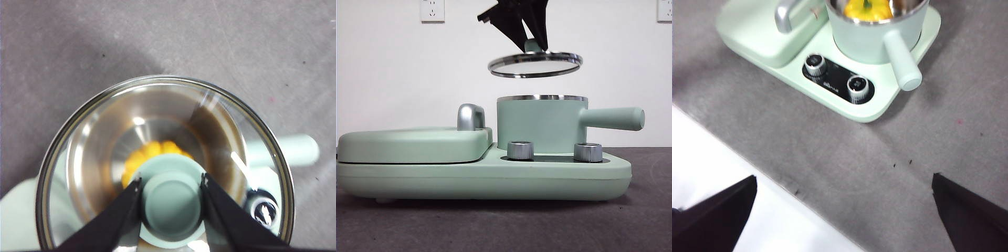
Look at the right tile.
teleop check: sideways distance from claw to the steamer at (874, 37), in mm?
Taken left-right from the claw, the steamer at (874, 37) is located 42mm right.

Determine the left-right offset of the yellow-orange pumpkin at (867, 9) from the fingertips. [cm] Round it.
The arm's lateral step to align the jaws with the yellow-orange pumpkin at (867, 9) is 4cm right.

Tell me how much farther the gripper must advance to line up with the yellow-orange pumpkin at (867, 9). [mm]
The gripper's remaining advance to be level with the yellow-orange pumpkin at (867, 9) is 309mm.

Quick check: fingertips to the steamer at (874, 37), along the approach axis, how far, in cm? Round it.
The gripper's remaining advance to be level with the steamer at (874, 37) is 25cm.

